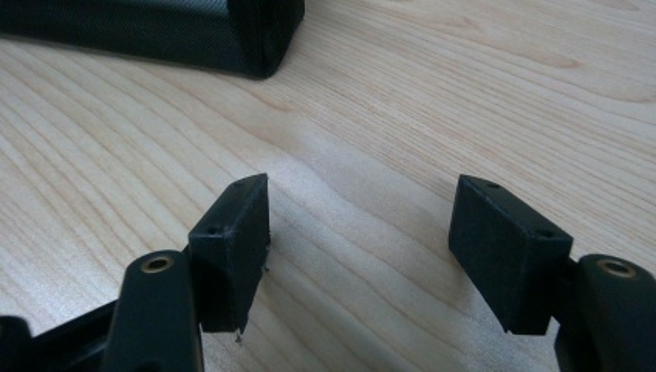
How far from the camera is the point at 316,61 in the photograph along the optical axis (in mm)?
146

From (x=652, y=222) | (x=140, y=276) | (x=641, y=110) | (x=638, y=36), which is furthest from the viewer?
(x=638, y=36)

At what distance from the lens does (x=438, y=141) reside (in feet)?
0.407

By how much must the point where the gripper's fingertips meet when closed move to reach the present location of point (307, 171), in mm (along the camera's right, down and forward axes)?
(-16, -14, 6)

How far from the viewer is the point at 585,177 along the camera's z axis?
0.379 feet

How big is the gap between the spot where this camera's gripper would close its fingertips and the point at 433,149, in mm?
38

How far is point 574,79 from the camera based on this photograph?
0.457ft

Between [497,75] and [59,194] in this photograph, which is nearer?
[59,194]

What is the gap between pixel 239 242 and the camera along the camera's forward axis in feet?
0.223

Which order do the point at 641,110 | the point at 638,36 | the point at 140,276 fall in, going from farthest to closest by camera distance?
the point at 638,36
the point at 641,110
the point at 140,276

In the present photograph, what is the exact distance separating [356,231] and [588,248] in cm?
7.2

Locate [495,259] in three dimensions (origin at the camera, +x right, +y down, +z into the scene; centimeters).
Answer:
(3.7, 1.6, 7.2)

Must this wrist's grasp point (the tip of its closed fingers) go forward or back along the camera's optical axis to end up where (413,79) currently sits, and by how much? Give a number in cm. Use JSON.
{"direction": "forward", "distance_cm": 2.8}

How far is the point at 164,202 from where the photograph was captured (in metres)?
0.112

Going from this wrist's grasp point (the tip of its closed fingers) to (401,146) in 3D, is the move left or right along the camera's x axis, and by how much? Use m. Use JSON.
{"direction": "right", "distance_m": 0.018}

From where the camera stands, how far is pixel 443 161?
0.119 meters

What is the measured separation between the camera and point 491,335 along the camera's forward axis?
0.091 m

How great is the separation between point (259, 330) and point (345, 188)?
0.169 feet

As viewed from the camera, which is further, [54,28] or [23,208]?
[54,28]

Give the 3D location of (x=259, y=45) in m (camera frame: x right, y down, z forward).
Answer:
(-0.026, -0.054, 0.128)

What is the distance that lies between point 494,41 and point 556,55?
2.7cm

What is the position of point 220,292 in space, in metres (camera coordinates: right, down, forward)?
(-0.021, 0.021, 0.066)

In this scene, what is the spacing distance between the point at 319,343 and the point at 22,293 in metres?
0.088

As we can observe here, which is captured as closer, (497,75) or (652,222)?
(652,222)

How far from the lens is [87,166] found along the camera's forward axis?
0.120 metres

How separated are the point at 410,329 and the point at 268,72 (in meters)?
0.109

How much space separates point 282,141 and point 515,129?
0.289ft
